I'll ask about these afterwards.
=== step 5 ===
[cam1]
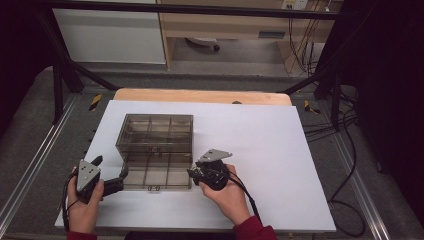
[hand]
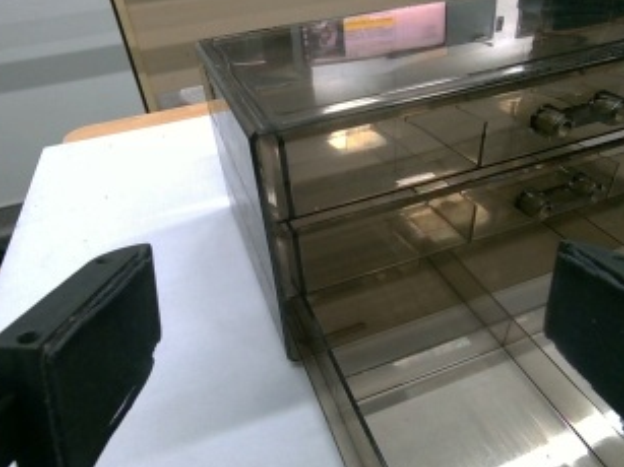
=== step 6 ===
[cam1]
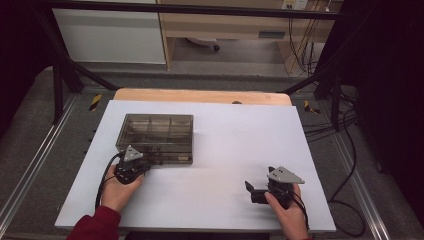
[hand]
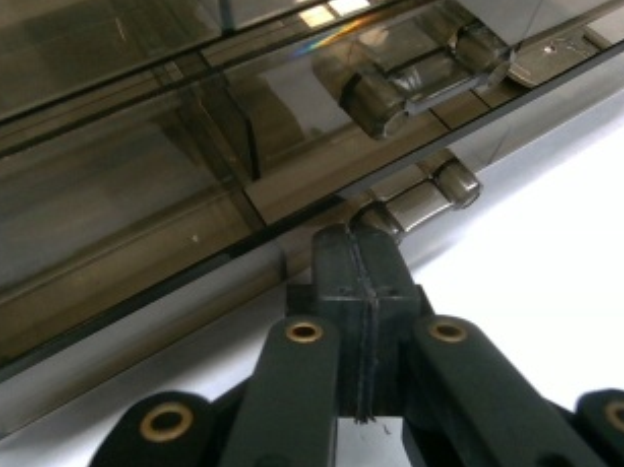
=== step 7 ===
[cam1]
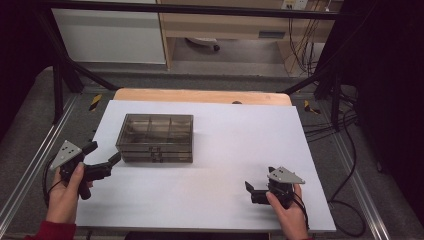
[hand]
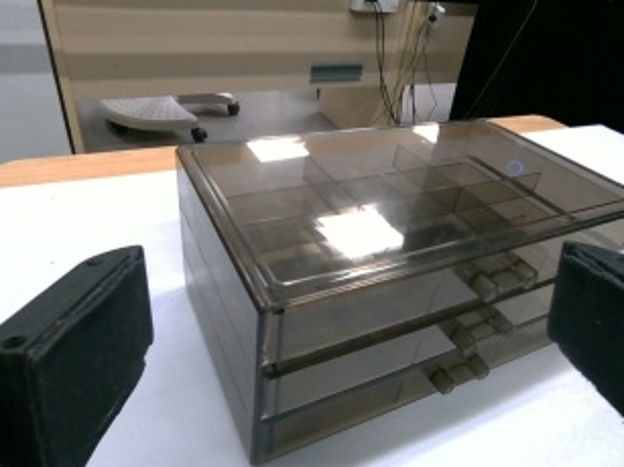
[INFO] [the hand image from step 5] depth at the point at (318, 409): 6.6 inches
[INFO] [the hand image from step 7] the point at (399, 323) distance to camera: 7.5 inches
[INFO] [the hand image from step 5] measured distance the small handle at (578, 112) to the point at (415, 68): 2.3 inches
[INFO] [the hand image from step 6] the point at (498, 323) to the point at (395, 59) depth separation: 1.4 inches
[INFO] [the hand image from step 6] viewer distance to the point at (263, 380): 2.3 inches
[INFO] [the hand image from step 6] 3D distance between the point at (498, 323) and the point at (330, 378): 3.0 inches
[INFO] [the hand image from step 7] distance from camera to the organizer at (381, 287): 6.7 inches
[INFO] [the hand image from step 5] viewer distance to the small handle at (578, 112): 6.2 inches
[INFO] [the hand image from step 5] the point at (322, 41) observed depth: 8.3 inches
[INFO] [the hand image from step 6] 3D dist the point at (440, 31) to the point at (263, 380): 2.8 inches
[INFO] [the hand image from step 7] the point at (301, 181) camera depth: 8.9 inches
